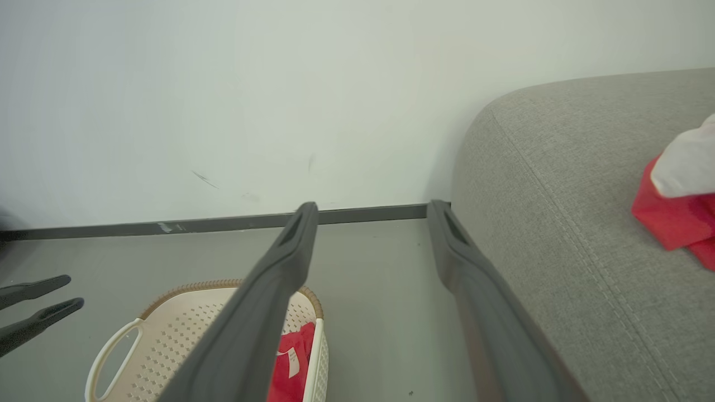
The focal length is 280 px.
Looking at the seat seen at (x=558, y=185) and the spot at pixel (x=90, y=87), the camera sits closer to the seat seen at (x=558, y=185).
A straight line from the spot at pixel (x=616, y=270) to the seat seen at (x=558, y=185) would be 3.3 inches long.
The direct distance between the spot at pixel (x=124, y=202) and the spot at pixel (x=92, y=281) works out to 8.1 inches.
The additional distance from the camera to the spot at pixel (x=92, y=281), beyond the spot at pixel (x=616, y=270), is 18.8 inches.
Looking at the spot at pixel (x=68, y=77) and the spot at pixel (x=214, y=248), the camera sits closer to the spot at pixel (x=68, y=77).
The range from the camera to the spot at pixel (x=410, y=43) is 15.7 inches.
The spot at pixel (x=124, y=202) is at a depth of 26.7 inches.
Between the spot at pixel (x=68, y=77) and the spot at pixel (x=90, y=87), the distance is 1.5 inches.
